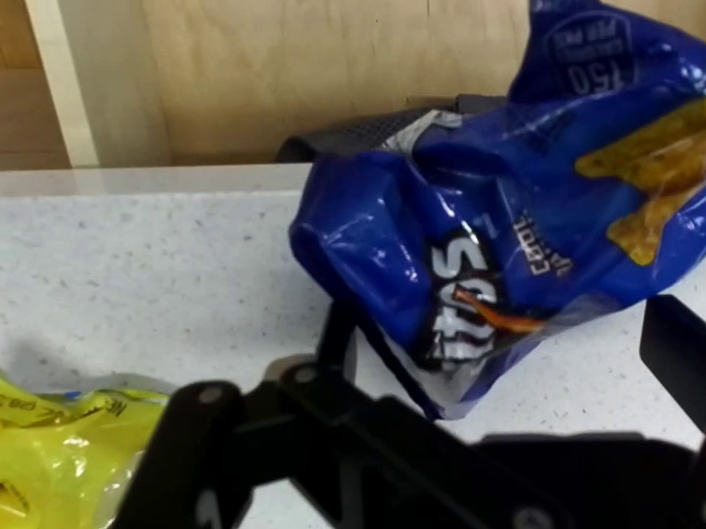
Query: Along the viewing direction, how far away is the spot at pixel <368, 62>? (Unit: mm) Just the number.
Result: 320
Query: the depth at the yellow bag at <55, 456>? (Unit: mm) Just the number.
Result: 203
Query: Please compute the straight-line distance between the yellow bag at <55, 456> and the spot at pixel <139, 342>. (Unit: mm) Just the number.
Result: 48
Query: In this picture, how far from the camera is the spot at pixel <157, 182>? (Unit: mm) Just the number.
Result: 203
